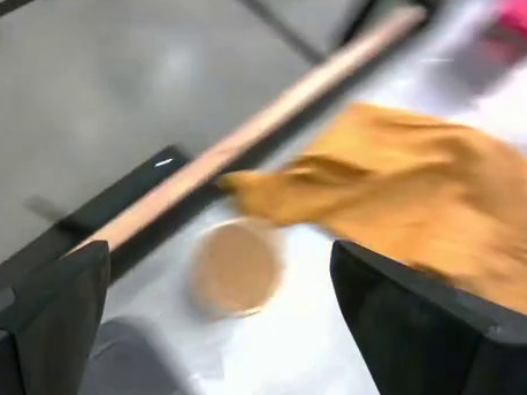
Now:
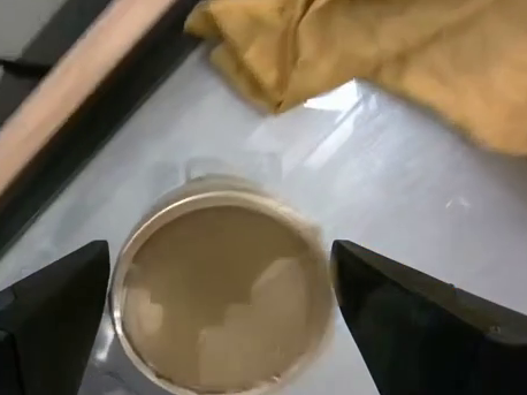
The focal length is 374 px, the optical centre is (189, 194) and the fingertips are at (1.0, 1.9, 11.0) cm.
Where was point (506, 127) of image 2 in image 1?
[392, 251]
